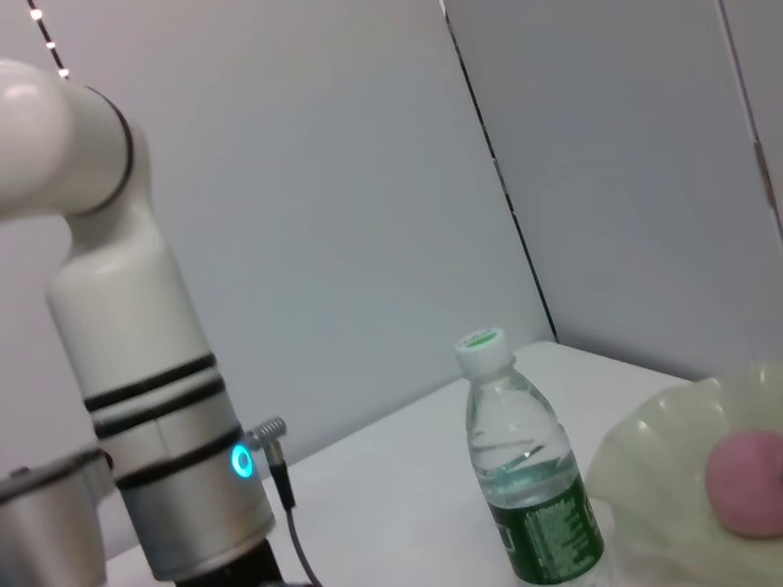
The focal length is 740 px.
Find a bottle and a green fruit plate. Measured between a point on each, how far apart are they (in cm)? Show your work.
Bottle: at (529, 488), depth ≈ 42.5 cm
Green fruit plate: at (660, 464), depth ≈ 51.0 cm
Offset across the image ≈ 10.4 cm
Depth offset = 51.0 - 42.5 = 8.5 cm
Total distance = √(offset across the image² + depth offset²) = √(10.4² + 8.5²) = 13.4 cm
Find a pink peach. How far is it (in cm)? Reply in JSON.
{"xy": [749, 483], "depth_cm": 44.2}
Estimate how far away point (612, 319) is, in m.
0.776
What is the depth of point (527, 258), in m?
0.896
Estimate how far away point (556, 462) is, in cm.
42.8
